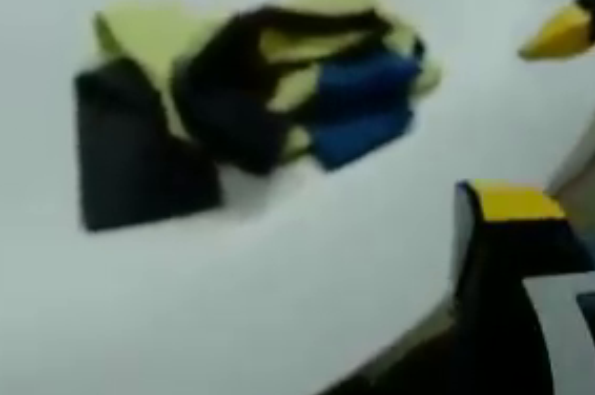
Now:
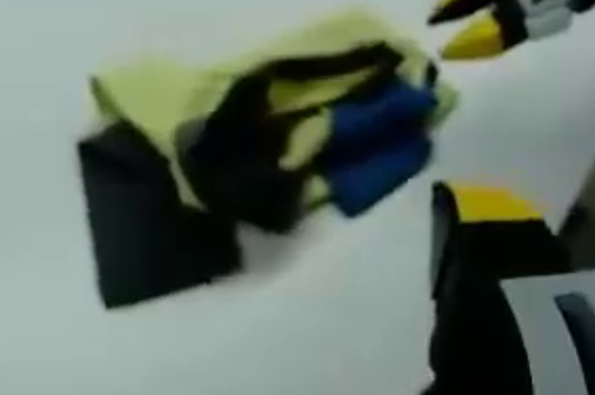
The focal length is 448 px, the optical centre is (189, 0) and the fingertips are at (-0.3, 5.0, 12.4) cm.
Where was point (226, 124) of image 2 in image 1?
[218, 62]
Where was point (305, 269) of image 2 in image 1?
[284, 215]
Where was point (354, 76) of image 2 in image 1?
[343, 38]
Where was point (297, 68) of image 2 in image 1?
[290, 21]
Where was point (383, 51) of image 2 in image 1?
[372, 19]
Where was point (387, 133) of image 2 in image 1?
[372, 96]
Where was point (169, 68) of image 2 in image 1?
[170, 10]
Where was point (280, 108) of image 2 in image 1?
[271, 57]
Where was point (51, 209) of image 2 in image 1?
[44, 141]
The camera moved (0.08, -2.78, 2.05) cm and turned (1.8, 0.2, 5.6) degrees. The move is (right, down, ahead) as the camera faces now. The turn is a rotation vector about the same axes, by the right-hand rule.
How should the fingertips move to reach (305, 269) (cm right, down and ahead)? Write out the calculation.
Same point in image 1: (284, 215)
Lens distortion: too large to triangulate
Estimated depth ~ 23.0 cm
Right of the camera ~ 7.1 cm
Down from the camera ~ 16.4 cm
Offset = (right, down, depth) - fingertips = (7.1, 16.4, 23.0) - (-0.3, 5.0, 12.4) = (7.4, 11.4, 10.6) cm
Between the fingers? no
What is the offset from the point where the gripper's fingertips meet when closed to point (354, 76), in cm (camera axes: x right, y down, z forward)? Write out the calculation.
Same point in image 1: (343, 38)
Lens distortion: too large to triangulate
Estimated depth ~ 30.7 cm
Right of the camera ~ 12.0 cm
Down from the camera ~ 5.6 cm
Offset = (right, down, depth) - fingertips = (12.0, 5.6, 30.7) - (-0.3, 5.0, 12.4) = (12.3, 0.6, 18.3) cm
Between the fingers? no
